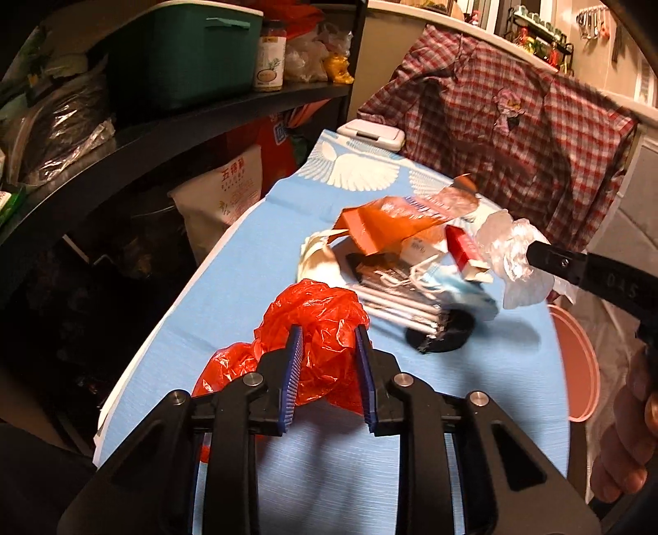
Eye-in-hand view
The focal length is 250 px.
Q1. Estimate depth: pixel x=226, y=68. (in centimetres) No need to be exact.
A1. About 25 cm.

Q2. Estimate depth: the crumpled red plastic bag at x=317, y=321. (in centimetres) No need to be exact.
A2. About 12 cm.

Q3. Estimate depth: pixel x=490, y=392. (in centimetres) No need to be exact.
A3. About 19 cm.

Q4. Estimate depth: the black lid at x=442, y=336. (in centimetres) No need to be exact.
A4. About 21 cm.

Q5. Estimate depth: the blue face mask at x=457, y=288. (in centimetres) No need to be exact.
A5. About 23 cm.

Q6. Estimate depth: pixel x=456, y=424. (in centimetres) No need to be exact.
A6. About 6 cm.

